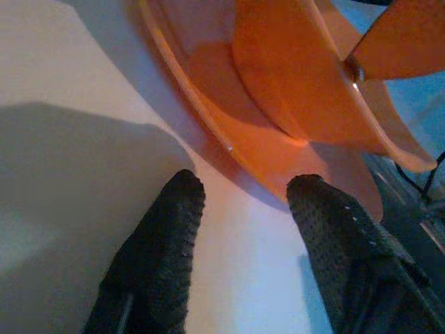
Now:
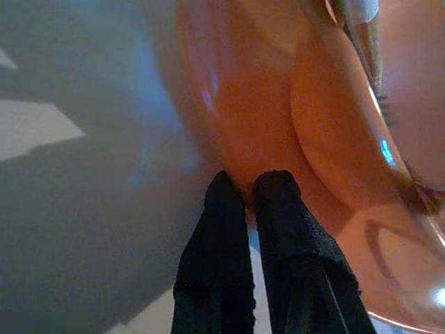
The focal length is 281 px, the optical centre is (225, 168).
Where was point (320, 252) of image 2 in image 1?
on the gripper
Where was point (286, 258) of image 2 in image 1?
on the gripper
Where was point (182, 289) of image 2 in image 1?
on the gripper
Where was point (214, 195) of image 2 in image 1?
on the gripper
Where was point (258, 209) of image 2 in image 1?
on the gripper
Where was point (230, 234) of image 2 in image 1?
on the gripper
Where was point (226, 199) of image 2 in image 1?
on the gripper
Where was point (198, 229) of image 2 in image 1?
on the gripper
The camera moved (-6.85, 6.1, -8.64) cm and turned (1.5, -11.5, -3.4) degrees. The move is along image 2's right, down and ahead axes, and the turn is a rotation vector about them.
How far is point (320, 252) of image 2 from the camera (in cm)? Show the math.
Match in image 1: it moves with the camera, so can't triangulate
Estimated depth ≈ 6.2 cm
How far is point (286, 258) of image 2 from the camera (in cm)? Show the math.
Match in image 1: it moves with the camera, so can't triangulate
Estimated depth ≈ 6.3 cm
